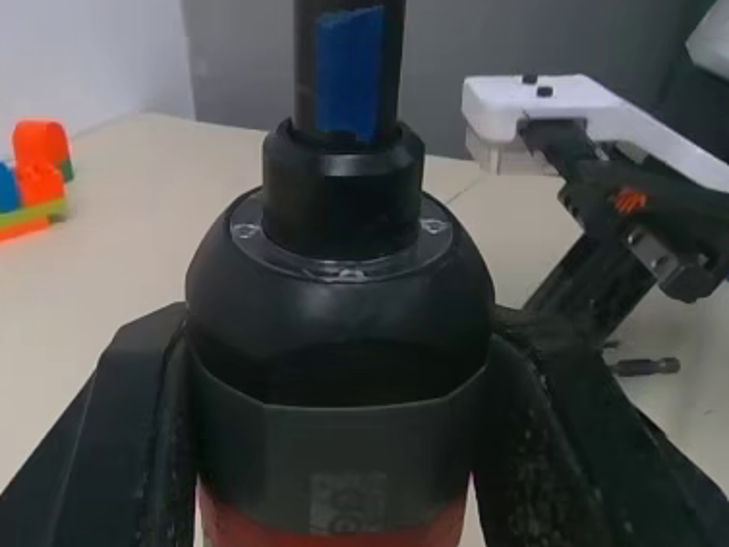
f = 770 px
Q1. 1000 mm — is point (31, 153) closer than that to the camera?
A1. Yes.

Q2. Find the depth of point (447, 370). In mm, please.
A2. 76 mm.

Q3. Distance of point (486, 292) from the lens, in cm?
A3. 8.2 cm.

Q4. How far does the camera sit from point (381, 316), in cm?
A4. 7.2 cm.

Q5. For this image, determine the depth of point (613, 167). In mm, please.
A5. 238 mm.

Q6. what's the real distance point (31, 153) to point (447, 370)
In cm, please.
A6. 53.2 cm.

